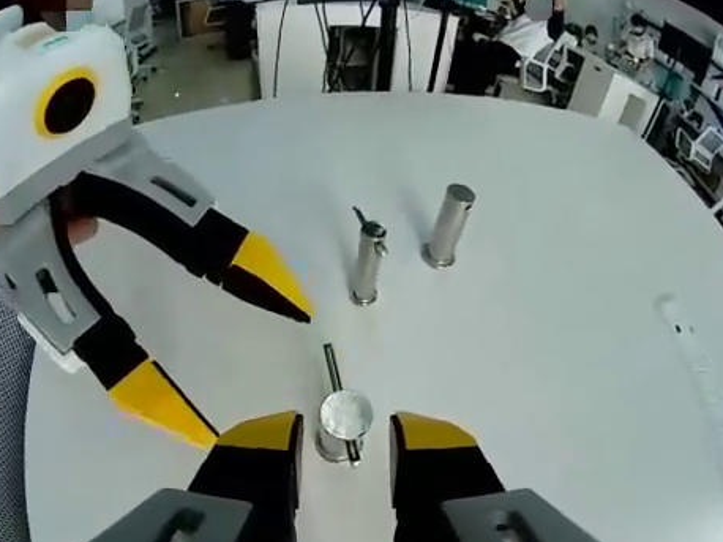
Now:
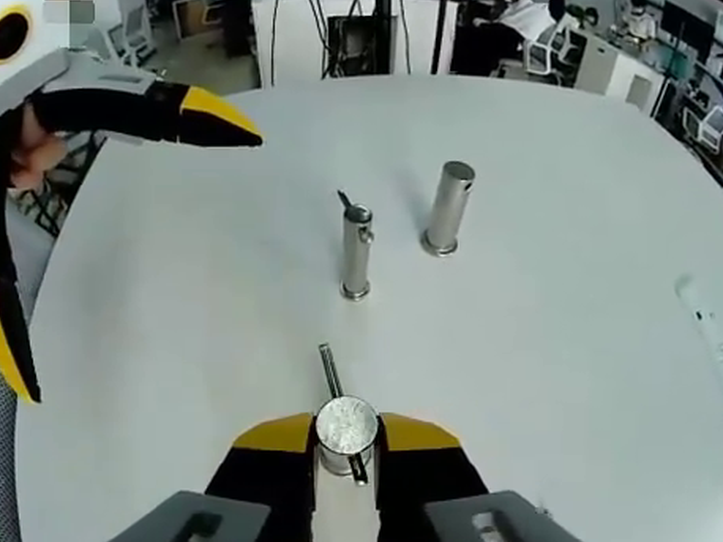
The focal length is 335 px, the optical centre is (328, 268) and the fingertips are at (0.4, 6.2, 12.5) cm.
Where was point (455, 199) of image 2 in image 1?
[456, 218]
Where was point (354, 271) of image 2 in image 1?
[364, 279]
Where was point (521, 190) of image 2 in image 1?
[516, 209]
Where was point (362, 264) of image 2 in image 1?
[372, 274]
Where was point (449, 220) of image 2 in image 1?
[449, 237]
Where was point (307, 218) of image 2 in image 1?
[317, 229]
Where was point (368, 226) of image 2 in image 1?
[382, 241]
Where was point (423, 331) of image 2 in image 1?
[423, 335]
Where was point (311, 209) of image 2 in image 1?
[320, 219]
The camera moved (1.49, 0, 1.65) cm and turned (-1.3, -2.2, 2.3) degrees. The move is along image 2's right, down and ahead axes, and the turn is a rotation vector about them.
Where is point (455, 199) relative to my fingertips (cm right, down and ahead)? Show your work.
Match in image 1: (456, 218)
Lens distortion: small
Without the rotation = (456, 218) rotated by (1.3, 2.2, -2.3) degrees = (469, 204)
Shift in x = 469 − 455 = 14 px
Pixels from centre = 469 − 328 = 141 px
Depth = (focal length × move right − pixels from centre × move ahead) / shift = (335 × 1.49 − 141 × 1.65) / 14 = (499.15 − 232.65) / 14 = 266.5 / 14 = 19.0 cm
Right of the camera ≈ 7.7 cm
Down from the camera ≈ -4.2 cm
Offset = (right, down, depth) − fingertips = (7.7, -4.2, 19.0) − (0.4, 6.2, 12.5) = (7.3, -10.4, 6.5) cm
Between the fingers? no
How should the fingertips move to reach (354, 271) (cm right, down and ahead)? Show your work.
Match in image 1: (364, 279)
Lens distortion: small
Without the rotation = (364, 279) rotated by (1.3, 2.2, -2.3) degrees = (377, 270)
Shift in x = 377 − 354 = 23 px
Pixels from centre = 377 − 328 = 49 px
Depth = (focal length × move right − pixels from centre × move ahead) / shift = (335 × 1.49 − 49 × 1.65) / 23 = (499.15 − 80.85) / 23 = 418.3 / 23 = 18.2 cm
Right of the camera = (x − centre x) × depth / focal length = (354 − 328) × 18.2 / 335 = 1.4 cm
Down from the camera = (y − centre y) × depth / focal length = (271 − 268) × 18.2 / 335 = 0.2 cm
Offset = (right, down, depth) − fingertips = (1.4, 0.2, 18.2) − (0.4, 6.2, 12.5) = (1.0, -6.0, 5.7) cm
Between the fingers? no
